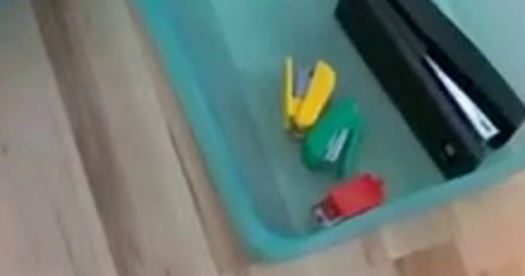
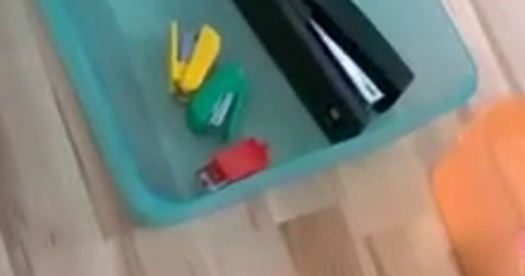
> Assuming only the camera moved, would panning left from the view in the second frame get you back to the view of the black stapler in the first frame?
Yes.
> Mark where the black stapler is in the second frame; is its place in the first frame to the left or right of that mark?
Right.
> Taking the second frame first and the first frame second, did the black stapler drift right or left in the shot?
Right.
